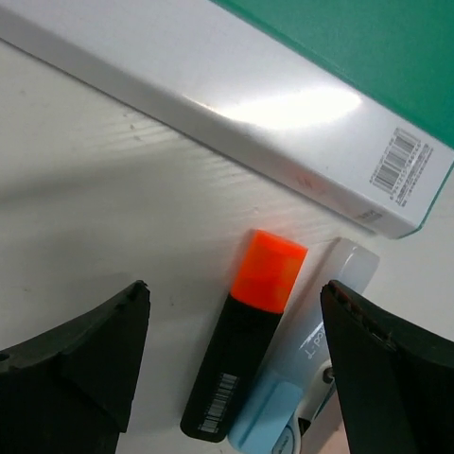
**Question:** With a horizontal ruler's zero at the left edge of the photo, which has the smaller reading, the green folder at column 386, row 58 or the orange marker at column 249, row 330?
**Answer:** the orange marker

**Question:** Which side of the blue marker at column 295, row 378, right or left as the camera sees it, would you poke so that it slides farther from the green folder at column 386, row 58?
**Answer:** right

